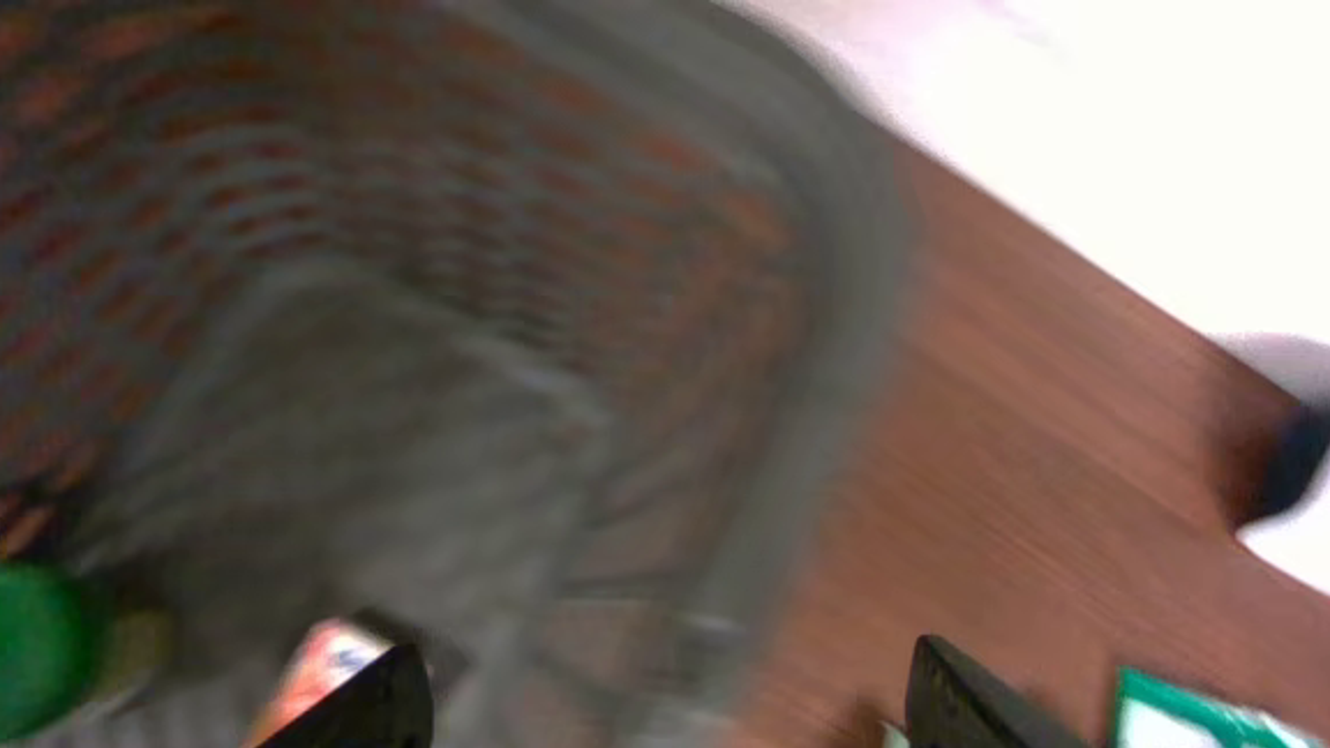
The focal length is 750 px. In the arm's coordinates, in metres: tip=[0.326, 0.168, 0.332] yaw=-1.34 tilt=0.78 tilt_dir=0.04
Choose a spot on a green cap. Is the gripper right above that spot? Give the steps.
Green cap: at (17, 622)
Going straight down, the gripper lands at: (555, 657)
Gap right in the image ≈ -0.204 m
Gap up in the image ≈ 0.010 m
Image right, in the arm's axes = (cos(yaw), sin(yaw)) = (cos(-1.34), sin(-1.34)) = (0.229, -0.973)
Image up, in the arm's axes = (-sin(yaw), cos(yaw)) = (0.973, 0.229)
Move = gap right × image right + gap up × image up = -0.204 × (0.229, -0.973) + 0.010 × (0.973, 0.229) = (-0.037, 0.201) m
New position = tip + move = (0.326, 0.168) + (-0.037, 0.201) = (0.289, 0.369) m
Length of the move = √((-0.037)² + 0.201²) = 0.204 m
Lined up (within 0.02 m)? 0.204 ≥ 0.02, so no
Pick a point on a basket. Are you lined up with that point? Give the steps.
Basket: at (419, 275)
Going straight down, the gripper lands at: (555, 657)
Gap right in the image ≈ -0.088 m
Gap up in the image ≈ 0.198 m
Image right, in the arm's axes = (cos(yaw), sin(yaw)) = (cos(-1.34), sin(-1.34)) = (0.229, -0.973)
Image up, in the arm's axes = (-sin(yaw), cos(yaw)) = (0.973, 0.229)
Move = gap right × image right + gap up × image up = -0.088 × (0.229, -0.973) + 0.198 × (0.973, 0.229) = (0.173, 0.131) m
New position = tip + move = (0.326, 0.168) + (0.173, 0.131) = (0.499, 0.299) m
Length of the move = √(0.173² + 0.131²) = 0.217 m
Lined up (within 0.02 m)? 0.217 ≥ 0.02, so no
